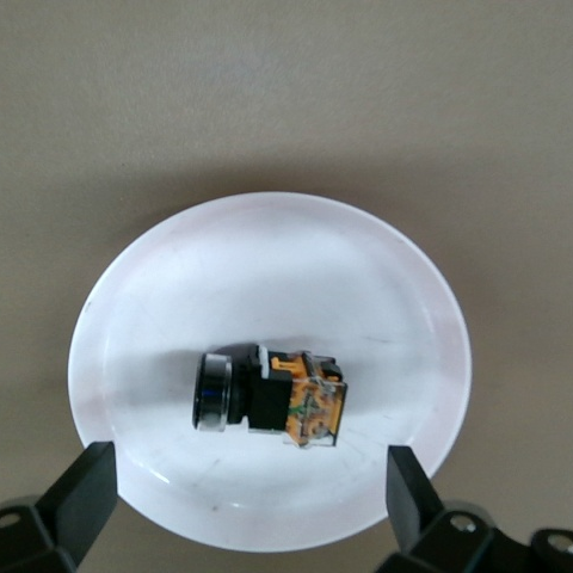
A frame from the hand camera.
Thinking about their actual sizes, which is smaller, the component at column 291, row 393 or the plate at column 284, row 271? -> component
What should the robot do to move the plate at column 284, row 271 to where the component at column 291, row 393 is? Give the distances along the camera's left/right, up/down and forward/back. Measure in cm. Positive means left and down and forward. -> (-0.3, +5.4, -1.1)
